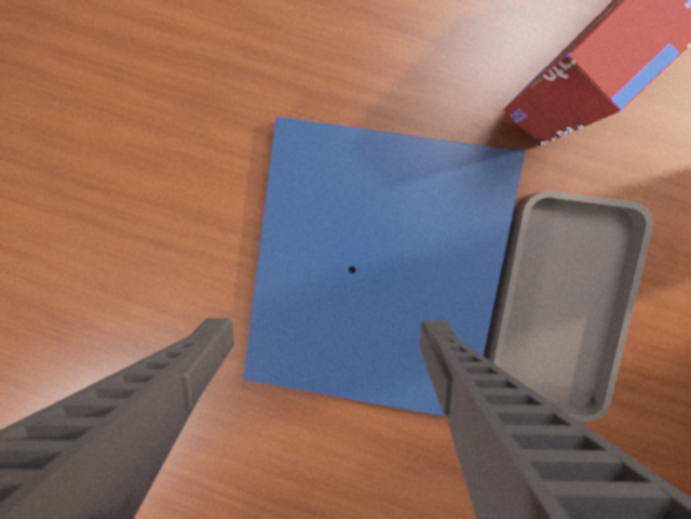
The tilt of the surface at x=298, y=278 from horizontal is 0°.
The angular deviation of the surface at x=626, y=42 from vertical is 90°.
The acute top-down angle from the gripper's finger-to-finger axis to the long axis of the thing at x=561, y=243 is 82°.
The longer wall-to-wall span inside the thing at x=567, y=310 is 0.14 m.
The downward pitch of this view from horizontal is 82°.
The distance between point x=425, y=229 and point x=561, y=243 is 0.10 m.
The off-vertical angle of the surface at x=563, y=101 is 0°.
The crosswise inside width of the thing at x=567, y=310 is 0.07 m.
